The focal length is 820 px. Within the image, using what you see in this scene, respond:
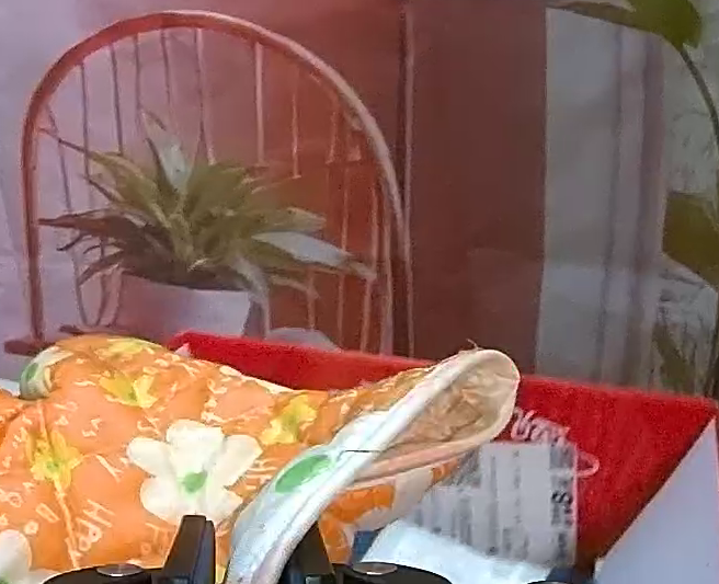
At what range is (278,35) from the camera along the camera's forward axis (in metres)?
0.66

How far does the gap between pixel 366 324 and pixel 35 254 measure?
38.4 centimetres

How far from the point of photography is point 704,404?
1.281ft

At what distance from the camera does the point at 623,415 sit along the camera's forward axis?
40.7cm

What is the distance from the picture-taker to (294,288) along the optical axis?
737mm

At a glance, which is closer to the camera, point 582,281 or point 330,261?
point 582,281

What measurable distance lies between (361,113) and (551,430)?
337mm

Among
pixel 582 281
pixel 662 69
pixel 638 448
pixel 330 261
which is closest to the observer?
pixel 638 448

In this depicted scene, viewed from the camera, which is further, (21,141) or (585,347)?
(21,141)

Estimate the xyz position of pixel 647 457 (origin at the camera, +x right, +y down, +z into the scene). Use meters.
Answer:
(0.154, 0.085, 0.408)

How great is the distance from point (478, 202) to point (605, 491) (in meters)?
0.29

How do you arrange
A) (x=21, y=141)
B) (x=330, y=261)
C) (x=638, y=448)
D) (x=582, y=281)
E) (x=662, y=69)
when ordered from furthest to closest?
(x=21, y=141) > (x=330, y=261) > (x=582, y=281) > (x=662, y=69) > (x=638, y=448)

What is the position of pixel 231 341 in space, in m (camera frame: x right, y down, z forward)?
(-0.076, 0.029, 0.482)

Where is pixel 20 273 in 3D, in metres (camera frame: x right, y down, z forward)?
(-0.376, -0.024, 0.859)

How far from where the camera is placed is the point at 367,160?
0.67 metres

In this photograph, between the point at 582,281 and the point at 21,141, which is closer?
the point at 582,281

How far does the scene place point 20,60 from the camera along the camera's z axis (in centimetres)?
76.4

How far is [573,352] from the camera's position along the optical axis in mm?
657

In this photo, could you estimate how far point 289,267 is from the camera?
2.398ft

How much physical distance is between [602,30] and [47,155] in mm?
550

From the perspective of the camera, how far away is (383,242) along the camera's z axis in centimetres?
68.9

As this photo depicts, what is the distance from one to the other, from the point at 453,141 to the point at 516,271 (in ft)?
0.38

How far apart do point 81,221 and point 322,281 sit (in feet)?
0.89
